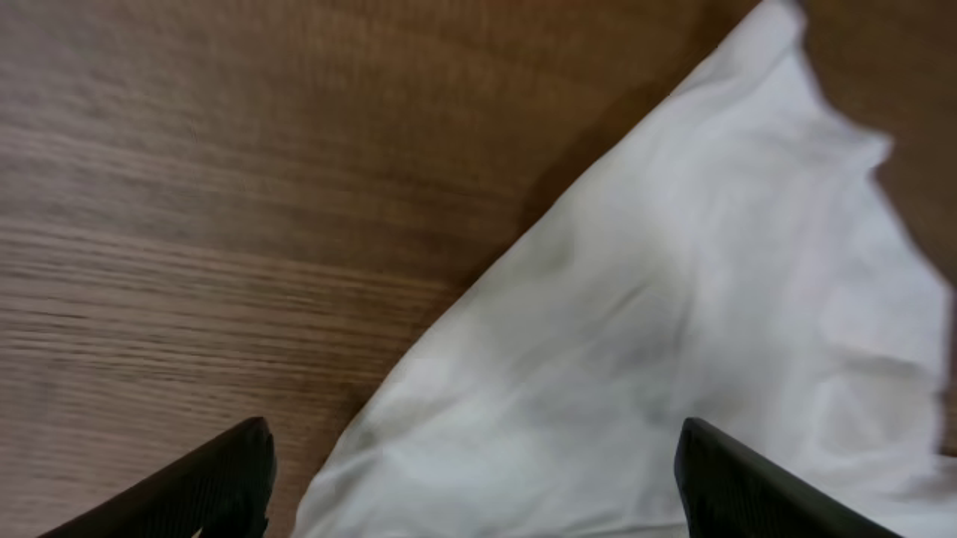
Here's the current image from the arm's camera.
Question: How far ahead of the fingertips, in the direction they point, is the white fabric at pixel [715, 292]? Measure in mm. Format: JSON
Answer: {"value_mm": 74}

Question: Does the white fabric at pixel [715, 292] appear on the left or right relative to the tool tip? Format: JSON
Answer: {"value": "right"}

